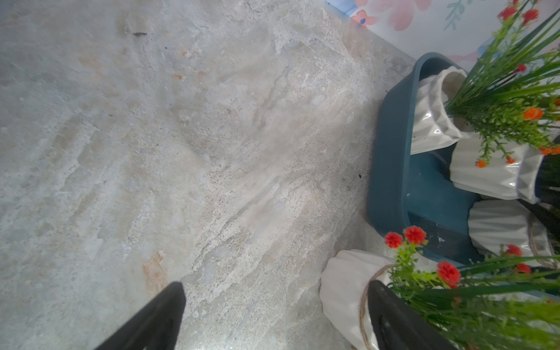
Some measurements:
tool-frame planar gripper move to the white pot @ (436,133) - right by 200 millimetres; up by 25 millimetres
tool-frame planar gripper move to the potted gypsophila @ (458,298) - right by 120 millimetres; down by 37 millimetres
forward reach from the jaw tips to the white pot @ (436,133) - 180 millimetres
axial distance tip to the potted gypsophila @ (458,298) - 19 millimetres
